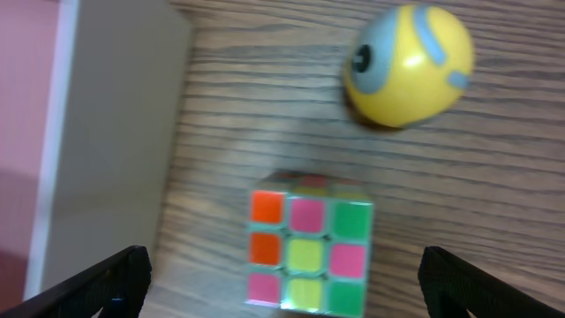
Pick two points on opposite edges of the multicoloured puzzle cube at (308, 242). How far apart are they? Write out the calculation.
Real size ≈ 5.5 cm
Endpoints: (249, 237), (370, 248)
Size in pixels = √((370 − 249)² + (248 − 237)²) = 121 px
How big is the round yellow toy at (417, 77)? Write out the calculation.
Real size ≈ 5.0 cm
Endpoints: (378, 18), (440, 111)
Size in pixels = √((440 − 378)² + (111 − 18)²) = 112 px
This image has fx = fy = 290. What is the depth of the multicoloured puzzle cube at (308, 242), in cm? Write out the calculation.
Depth = focal length × real size ÷ size in pixels = 290 × 5.5 ÷ 121 = 13.2 cm
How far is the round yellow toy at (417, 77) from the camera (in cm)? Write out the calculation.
Depth = focal length × real size ÷ size in pixels = 290 × 5.0 ÷ 112 = 12.9 cm
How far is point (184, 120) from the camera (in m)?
0.193
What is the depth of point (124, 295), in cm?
8.2
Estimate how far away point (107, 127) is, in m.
0.128
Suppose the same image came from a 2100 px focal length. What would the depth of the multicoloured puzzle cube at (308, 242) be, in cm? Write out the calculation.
Depth = focal length × real size ÷ size in pixels = 2100 × 5.5 ÷ 121 = 95.5 cm
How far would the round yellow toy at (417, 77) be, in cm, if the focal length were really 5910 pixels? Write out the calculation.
Depth = focal length × real size ÷ size in pixels = 5910 × 5.0 ÷ 112 = 263.8 cm
